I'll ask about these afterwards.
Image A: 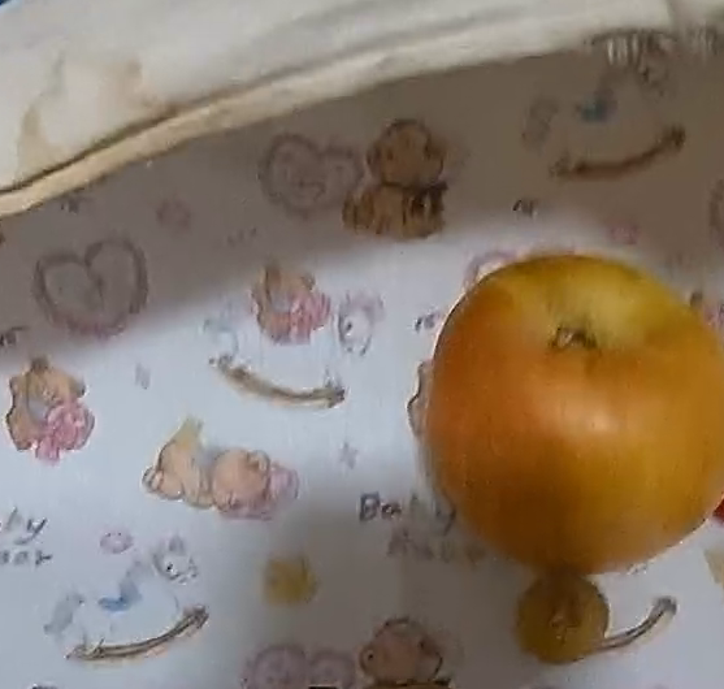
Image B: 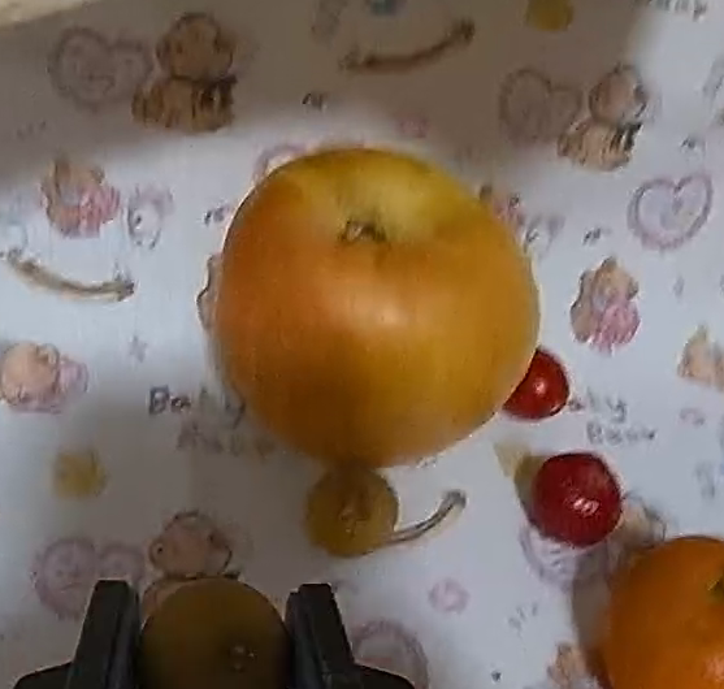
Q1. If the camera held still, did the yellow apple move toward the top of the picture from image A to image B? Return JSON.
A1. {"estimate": "yes"}

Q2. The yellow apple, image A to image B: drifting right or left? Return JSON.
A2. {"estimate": "left"}

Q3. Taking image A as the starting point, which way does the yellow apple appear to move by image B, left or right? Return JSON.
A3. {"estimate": "left"}

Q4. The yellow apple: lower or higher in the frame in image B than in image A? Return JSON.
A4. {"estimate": "higher"}

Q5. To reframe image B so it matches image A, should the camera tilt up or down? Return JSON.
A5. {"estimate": "up"}

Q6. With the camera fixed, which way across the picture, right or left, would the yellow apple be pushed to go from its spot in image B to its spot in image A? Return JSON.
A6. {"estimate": "right"}

